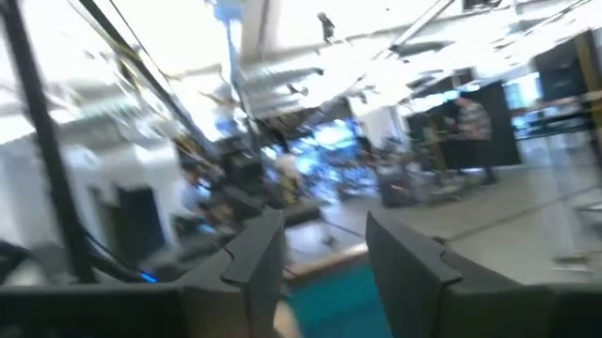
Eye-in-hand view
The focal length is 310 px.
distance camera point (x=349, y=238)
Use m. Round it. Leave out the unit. 4.1
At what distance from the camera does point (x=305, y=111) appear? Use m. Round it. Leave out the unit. 5.6
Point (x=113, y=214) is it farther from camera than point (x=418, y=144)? no
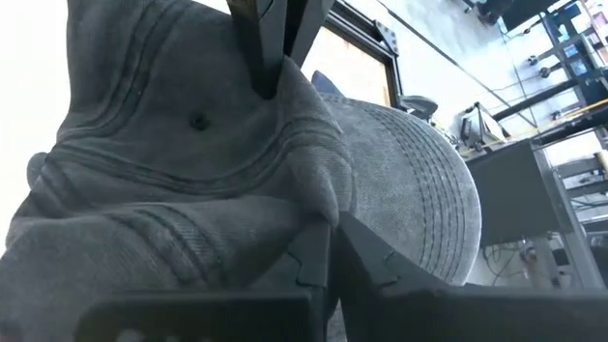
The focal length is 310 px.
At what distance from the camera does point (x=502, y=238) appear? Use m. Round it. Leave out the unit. 2.1
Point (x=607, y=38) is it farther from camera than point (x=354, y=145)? yes
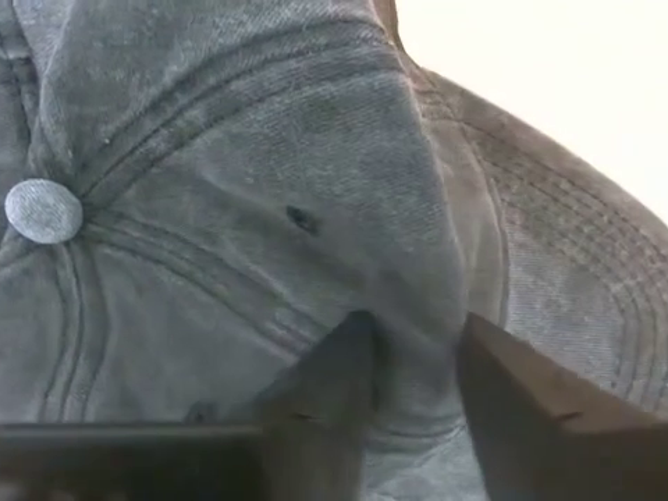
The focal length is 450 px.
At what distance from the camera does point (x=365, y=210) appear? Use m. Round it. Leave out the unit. 0.1
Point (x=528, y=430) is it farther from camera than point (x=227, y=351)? no
